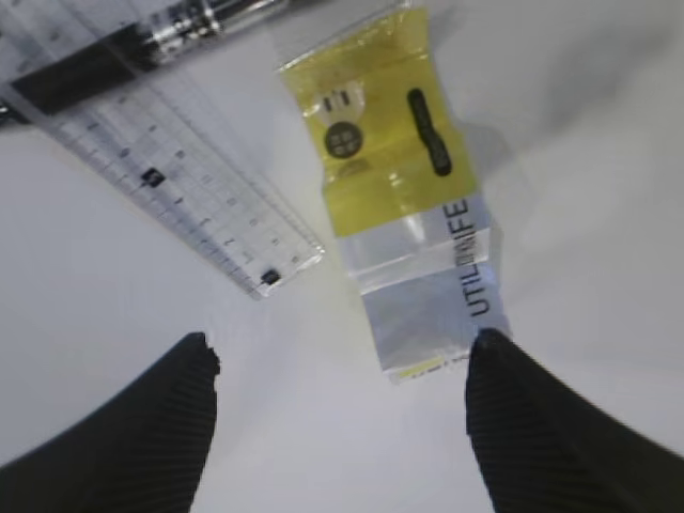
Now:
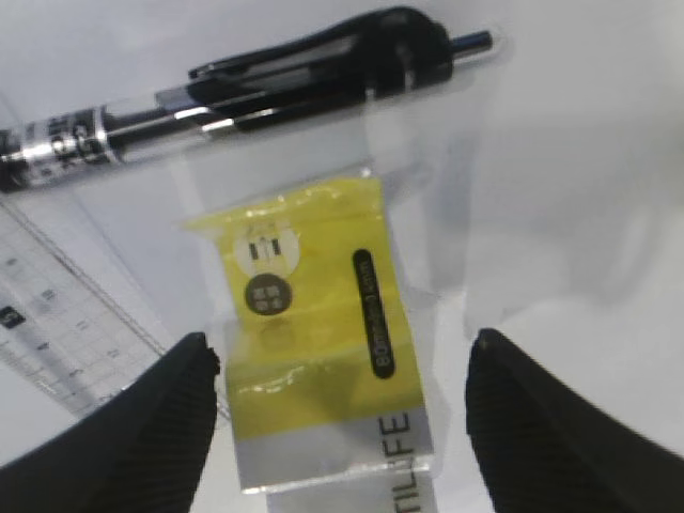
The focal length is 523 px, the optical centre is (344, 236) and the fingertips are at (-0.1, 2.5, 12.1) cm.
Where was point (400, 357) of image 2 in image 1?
[455, 159]
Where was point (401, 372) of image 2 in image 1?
[457, 169]
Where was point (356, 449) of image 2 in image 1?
[428, 232]
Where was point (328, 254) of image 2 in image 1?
[388, 98]
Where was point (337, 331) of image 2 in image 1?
[402, 153]
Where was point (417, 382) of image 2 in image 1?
[471, 174]
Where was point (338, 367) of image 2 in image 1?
[407, 175]
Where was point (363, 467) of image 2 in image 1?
[436, 244]
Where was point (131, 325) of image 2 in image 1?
[243, 175]
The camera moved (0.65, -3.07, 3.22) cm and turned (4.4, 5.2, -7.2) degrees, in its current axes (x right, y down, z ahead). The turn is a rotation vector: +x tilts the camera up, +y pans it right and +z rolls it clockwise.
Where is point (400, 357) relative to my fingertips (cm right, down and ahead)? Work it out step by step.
In image 1: (455, 159)
Lens distortion: small
Without the rotation = (455, 159) rotated by (-4.4, -5.2, 7.2) degrees = (412, 212)
Shift in y = 212 - 357 = -145 px
Pixels from centre = 212 - 236 = -24 px
Depth = (focal length × move down - pixels from centre × move ahead) / shift = (523 × (-3.07) - (-24) × 3.22) / (-145) = (-1605.61 - (-77.28)) / (-145) = -1528.33 / (-145) = 10.5 cm
Right of the camera = (x - centre x) × depth / focal length = (400 - 344) × 10.5 / 523 = 1.1 cm
Down from the camera = (y - centre y) × depth / focal length = (357 - 236) × 10.5 / 523 = 2.4 cm
Offset = (right, down, depth) - fingertips = (1.1, 2.4, 10.5) - (-0.1, 2.5, 12.1) = (1.2, -0.1, -1.6) cm
Between the fingers? yes
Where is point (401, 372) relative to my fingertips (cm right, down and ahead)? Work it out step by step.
In image 1: (457, 169)
Lens distortion: small
Without the rotation = (457, 169) rotated by (-4.4, -5.2, 7.2) degrees = (413, 222)
Shift in y = 222 - 372 = -150 px
Pixels from centre = 222 - 236 = -14 px
Depth = (focal length × move down - pixels from centre × move ahead) / shift = (523 × (-3.07) - (-14) × 3.22) / (-150) = (-1605.61 - (-45.08)) / (-150) = -1560.53 / (-150) = 10.4 cm
Right of the camera = (x - centre x) × depth / focal length = (401 - 344) × 10.4 / 523 = 1.1 cm
Down from the camera = (y - centre y) × depth / focal length = (372 - 236) × 10.4 / 523 = 2.7 cm
Offset = (right, down, depth) - fingertips = (1.1, 2.7, 10.4) - (-0.1, 2.5, 12.1) = (1.2, 0.2, -1.7) cm
Between the fingers? yes
